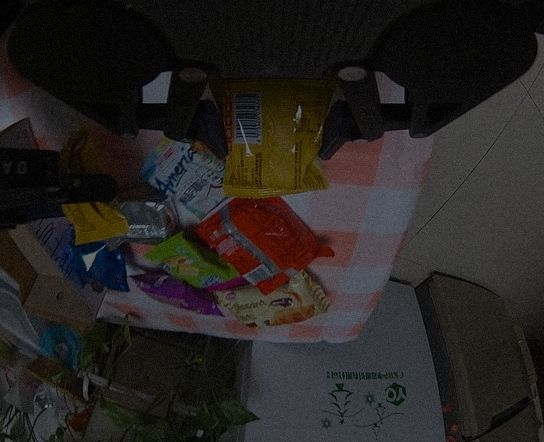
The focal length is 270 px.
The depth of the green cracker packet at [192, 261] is 25.1 centimeters.
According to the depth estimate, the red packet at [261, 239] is 23.3 centimeters from the camera.
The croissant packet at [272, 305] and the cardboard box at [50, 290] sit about 37.9 centimeters from each other.
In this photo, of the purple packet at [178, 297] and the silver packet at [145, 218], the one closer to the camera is the silver packet.
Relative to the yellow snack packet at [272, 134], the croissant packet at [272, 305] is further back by 16.3 centimeters.
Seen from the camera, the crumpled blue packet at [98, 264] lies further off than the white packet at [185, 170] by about 5.4 centimeters.
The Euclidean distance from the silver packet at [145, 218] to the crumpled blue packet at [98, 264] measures 9.8 centimeters.
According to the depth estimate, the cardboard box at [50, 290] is 33.5 centimeters from the camera.
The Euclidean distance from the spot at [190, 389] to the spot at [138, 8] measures 75.0 centimeters.
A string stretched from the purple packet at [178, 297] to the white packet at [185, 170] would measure 15.4 centimeters.
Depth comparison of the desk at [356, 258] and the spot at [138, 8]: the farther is the desk at [356, 258].
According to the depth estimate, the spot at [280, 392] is 40.8 centimeters from the camera.
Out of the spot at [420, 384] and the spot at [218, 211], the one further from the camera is the spot at [420, 384].
